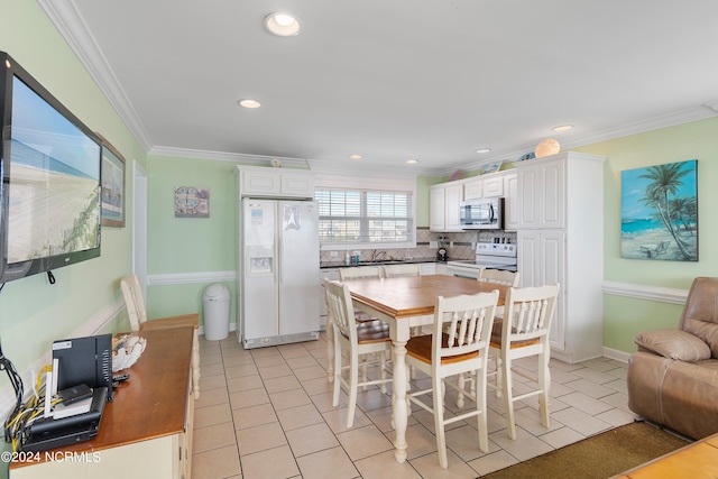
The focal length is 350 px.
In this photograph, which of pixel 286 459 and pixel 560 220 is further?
pixel 560 220

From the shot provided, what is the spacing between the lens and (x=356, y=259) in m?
5.42

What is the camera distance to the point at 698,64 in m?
2.24

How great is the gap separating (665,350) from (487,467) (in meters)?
1.53

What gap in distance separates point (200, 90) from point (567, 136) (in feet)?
12.3

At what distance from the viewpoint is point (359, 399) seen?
2885mm

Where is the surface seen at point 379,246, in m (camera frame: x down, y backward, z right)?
(0.11, -5.72, 0.34)

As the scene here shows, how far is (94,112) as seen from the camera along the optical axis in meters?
2.26

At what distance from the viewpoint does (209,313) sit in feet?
14.3

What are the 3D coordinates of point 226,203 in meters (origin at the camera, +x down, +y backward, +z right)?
(-0.48, -4.65, -1.77)

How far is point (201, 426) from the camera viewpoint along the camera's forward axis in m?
2.47

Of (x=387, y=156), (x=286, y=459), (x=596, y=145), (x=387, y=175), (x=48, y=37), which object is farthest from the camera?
(x=387, y=175)

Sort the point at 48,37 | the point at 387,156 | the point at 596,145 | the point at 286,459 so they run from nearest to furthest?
the point at 48,37 < the point at 286,459 < the point at 596,145 < the point at 387,156

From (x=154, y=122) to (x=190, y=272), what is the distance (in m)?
1.92

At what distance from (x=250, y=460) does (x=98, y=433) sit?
3.86 feet

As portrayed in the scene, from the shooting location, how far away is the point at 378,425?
2.48m

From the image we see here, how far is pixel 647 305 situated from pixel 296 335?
3.77 m

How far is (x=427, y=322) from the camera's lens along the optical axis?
220cm

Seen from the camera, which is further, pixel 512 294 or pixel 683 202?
pixel 683 202

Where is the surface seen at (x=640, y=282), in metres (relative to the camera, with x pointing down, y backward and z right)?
(0.42, -3.47, 2.78)

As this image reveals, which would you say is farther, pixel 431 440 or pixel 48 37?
pixel 431 440

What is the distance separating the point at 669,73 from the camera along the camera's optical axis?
237 centimetres

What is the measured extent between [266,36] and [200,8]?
348mm
